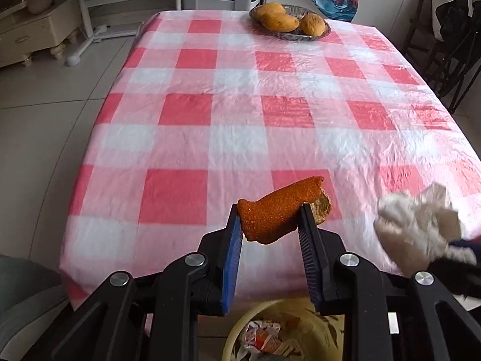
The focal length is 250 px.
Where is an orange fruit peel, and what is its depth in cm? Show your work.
Position in the image: (279, 207)
Edge pixels: (278, 189), (291, 231)
Size in the image = √((291 − 278)² + (231 − 189)²) = 44 px
Actual size ≈ 2.2 cm
Depth = focal length × actual size / size in the image = 250 × 2.2 / 44 = 12.5 cm
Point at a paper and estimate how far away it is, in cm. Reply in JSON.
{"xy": [417, 226], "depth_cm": 10.8}
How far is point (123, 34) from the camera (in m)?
1.198
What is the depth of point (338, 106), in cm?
30.6
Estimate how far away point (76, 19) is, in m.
1.033
